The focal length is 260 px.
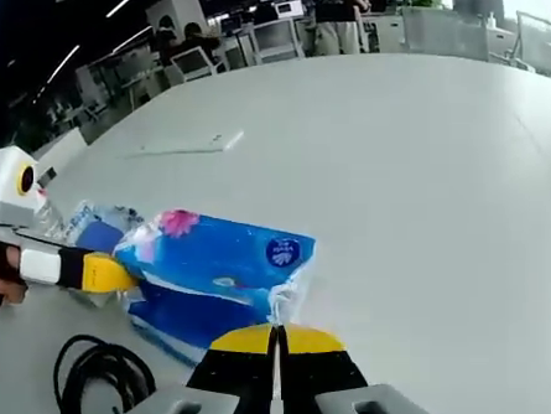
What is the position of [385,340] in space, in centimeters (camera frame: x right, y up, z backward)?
(6.6, -7.9, -13.2)

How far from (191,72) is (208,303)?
3.157 meters

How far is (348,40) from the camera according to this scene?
2064 millimetres

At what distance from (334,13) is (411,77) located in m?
2.130

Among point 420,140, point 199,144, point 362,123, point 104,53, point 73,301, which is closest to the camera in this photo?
point 73,301

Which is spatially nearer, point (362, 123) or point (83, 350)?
point (83, 350)

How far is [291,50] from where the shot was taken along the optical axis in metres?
2.277

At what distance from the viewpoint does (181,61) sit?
257.1cm

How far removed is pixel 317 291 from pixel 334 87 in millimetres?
429

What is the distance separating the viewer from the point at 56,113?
3.477 m

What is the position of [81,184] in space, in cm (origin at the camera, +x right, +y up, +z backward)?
(-44.5, 5.4, -47.7)

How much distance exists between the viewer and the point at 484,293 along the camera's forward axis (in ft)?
0.420

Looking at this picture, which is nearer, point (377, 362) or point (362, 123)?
point (377, 362)

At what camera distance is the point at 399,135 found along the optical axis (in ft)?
0.953

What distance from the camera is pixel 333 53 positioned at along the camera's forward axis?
2.223m

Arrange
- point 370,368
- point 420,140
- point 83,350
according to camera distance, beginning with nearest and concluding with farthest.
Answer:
point 370,368 < point 83,350 < point 420,140

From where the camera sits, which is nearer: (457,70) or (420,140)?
(420,140)

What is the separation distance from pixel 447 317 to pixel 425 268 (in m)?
0.041

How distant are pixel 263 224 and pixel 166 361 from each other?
0.141 m

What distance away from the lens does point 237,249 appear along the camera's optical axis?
168 millimetres

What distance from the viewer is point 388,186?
22.9 centimetres

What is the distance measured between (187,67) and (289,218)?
3.088 m

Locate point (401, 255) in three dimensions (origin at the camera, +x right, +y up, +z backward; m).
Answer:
(0.092, -0.035, -0.173)
